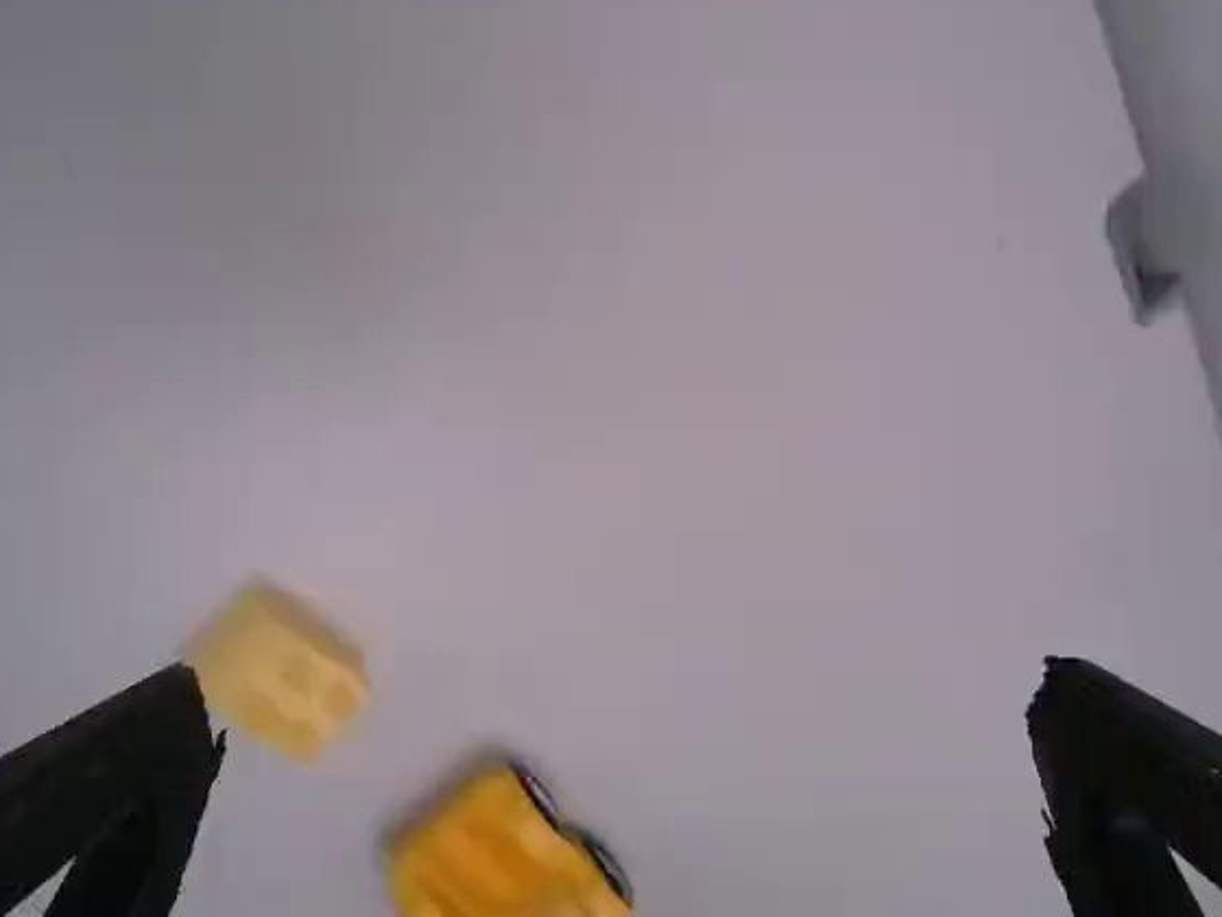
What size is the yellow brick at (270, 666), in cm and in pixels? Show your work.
Real size ≈ 5.4 cm
Edges: (211, 617), (345, 728)
Size in the image = √((345 − 211)² + (728 − 617)²) = 174 px
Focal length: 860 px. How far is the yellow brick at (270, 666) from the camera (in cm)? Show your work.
Distance = focal length × real size ÷ size in the image = 860 × 5.4 ÷ 174 = 26.7 cm
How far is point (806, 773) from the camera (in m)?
0.379
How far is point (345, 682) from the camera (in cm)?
26.5
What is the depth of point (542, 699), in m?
0.313
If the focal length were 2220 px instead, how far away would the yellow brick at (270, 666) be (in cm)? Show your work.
Distance = focal length × real size ÷ size in the image = 2220 × 5.4 ÷ 174 = 68.9 cm
